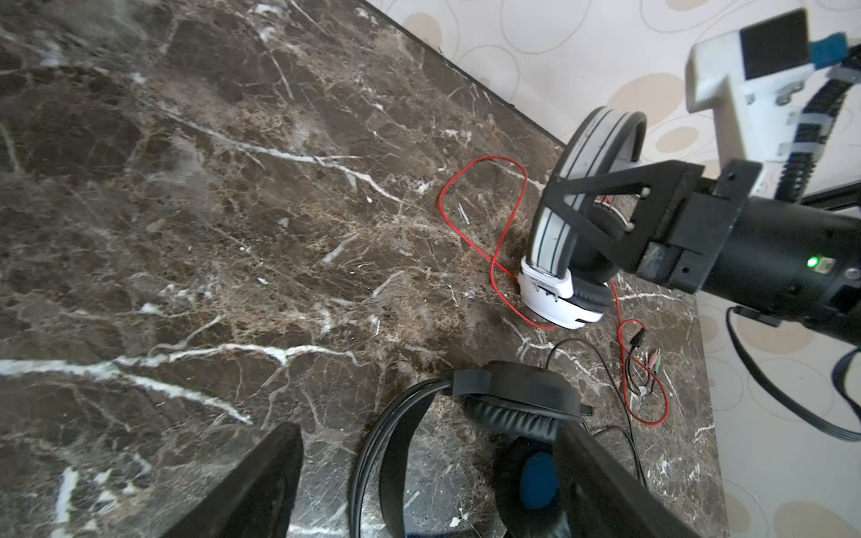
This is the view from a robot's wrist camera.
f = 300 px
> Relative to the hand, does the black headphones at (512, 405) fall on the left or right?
Right
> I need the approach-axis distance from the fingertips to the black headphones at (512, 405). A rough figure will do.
About 4 inches
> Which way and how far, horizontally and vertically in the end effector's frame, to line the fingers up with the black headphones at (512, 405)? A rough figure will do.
3 inches to the right and 4 inches down
